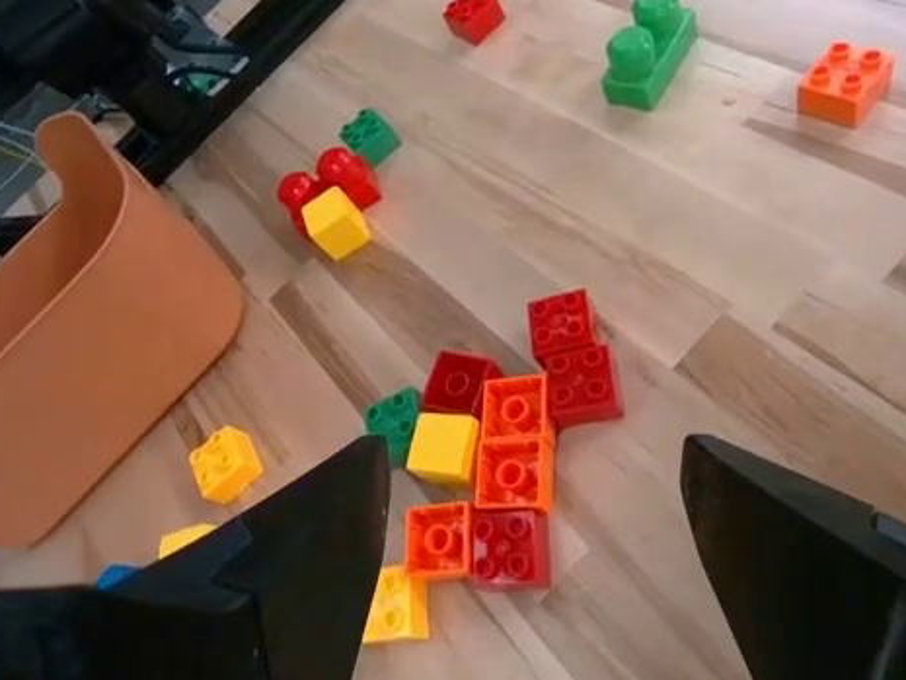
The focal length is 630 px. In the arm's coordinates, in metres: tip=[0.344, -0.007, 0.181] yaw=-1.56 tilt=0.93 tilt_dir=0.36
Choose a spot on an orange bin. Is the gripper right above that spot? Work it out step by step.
Orange bin: pixel (0, 410)
Going straight down, the gripper lands at: (701, 593)
Error right in the picture ≈ -0.339 m
Error up in the picture ≈ 0.097 m
Picture right, in the arm's axes = (cos(yaw), sin(yaw)) = (cos(-1.56), sin(-1.56)) = (0.011, -1.000)
Picture up, in the arm's axes = (-sin(yaw), cos(yaw)) = (1.000, 0.011)
Move = error right × picture right + error up × picture up = -0.339 × (0.011, -1.000) + 0.097 × (1.000, 0.011) = (0.093, 0.340) m
Target = tip + move = (0.344, -0.007) + (0.093, 0.340) = (0.437, 0.333) m
Distance to move = √(0.093² + 0.340²) = 0.352 m
Lined up (within 0.02 m)? 0.352 ≥ 0.02, so no
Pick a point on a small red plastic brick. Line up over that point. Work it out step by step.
Small red plastic brick: pixel (507, 532)
Going straight down, the gripper lands at: (701, 593)
Error right in the picture ≈ -0.077 m
Error up in the picture ≈ 0.027 m
Picture right, in the arm's axes = (cos(yaw), sin(yaw)) = (cos(-1.56), sin(-1.56)) = (0.011, -1.000)
Picture up, in the arm's axes = (-sin(yaw), cos(yaw)) = (1.000, 0.011)
Move = error right × picture right + error up × picture up = -0.077 × (0.011, -1.000) + 0.027 × (1.000, 0.011) = (0.026, 0.077) m
Target = tip + move = (0.344, -0.007) + (0.026, 0.077) = (0.370, 0.070) m
Distance to move = √(0.026² + 0.077²) = 0.081 m
Already lined up (within 0.02 m)? 0.081 ≥ 0.02, so no
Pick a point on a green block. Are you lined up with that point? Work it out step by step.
Green block: pixel (647, 49)
Going straight down, the gripper lands at: (701, 593)
Error right in the picture ≈ 0.020 m (measured parallel to the ground, though from here the point appears left of the landing spot)
Error up in the picture ≈ 0.285 m
Picture right, in the arm's axes = (cos(yaw), sin(yaw)) = (cos(-1.56), sin(-1.56)) = (0.011, -1.000)
Picture up, in the arm's axes = (-sin(yaw), cos(yaw)) = (1.000, 0.011)
Move = error right × picture right + error up × picture up = 0.020 × (0.011, -1.000) + 0.285 × (1.000, 0.011) = (0.285, -0.017) m
Target = tip + move = (0.344, -0.007) + (0.285, -0.017) = (0.629, -0.024) m
Distance to move = √(0.285² + (-0.017)²) = 0.286 m
Lined up (within 0.02 m)? 0.286 ≥ 0.02, so no
